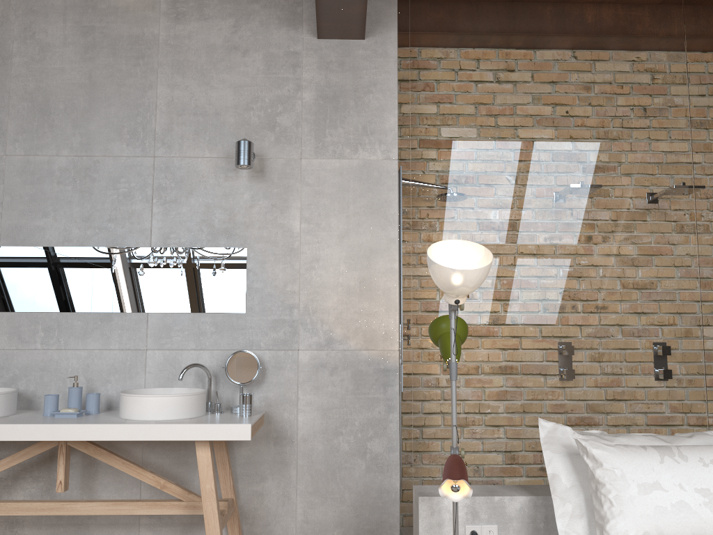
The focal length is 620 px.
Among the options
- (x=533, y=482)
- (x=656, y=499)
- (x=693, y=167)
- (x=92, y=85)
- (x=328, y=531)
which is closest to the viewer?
(x=656, y=499)

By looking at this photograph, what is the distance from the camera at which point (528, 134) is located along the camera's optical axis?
3.07 metres

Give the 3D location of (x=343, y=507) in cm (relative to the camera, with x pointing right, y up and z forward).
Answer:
(-7, -134, 346)

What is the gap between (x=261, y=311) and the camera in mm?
3564

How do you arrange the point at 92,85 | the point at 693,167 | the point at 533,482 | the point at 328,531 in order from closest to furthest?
the point at 533,482, the point at 693,167, the point at 328,531, the point at 92,85

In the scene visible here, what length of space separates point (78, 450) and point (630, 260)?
122 inches

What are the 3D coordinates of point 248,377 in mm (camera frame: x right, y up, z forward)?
(-596, -611, 3420)

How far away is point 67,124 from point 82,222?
601 millimetres

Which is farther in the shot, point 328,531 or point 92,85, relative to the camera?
point 92,85

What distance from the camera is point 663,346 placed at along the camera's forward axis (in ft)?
9.74

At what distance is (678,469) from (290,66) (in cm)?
291

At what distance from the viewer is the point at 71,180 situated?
3.62 meters

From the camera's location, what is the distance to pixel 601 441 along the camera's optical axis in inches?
103

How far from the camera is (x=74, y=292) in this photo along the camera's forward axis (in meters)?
3.54

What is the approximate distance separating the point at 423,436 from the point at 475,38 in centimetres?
198

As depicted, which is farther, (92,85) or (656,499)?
(92,85)

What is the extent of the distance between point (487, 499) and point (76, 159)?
2.92 m

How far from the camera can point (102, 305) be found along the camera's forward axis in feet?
11.6

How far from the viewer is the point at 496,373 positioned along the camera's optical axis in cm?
294

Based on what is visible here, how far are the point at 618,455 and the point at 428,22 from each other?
2.19 m

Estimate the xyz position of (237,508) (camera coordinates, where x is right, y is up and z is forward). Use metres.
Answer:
(-0.66, -1.33, 3.42)

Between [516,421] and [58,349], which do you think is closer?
[516,421]

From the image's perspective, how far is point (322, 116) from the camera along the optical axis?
370cm
